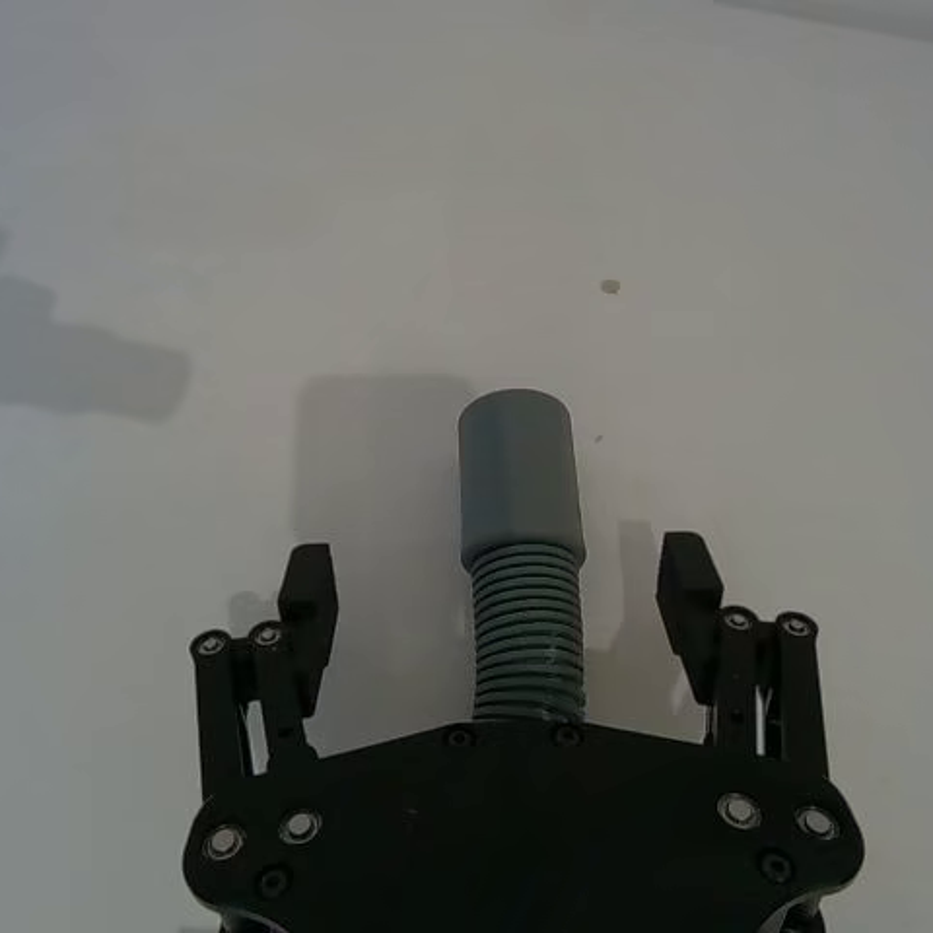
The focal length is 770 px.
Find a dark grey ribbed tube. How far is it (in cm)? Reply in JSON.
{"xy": [523, 545], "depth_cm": 16.7}
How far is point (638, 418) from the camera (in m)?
0.214
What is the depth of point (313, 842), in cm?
10.1
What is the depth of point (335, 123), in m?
0.256
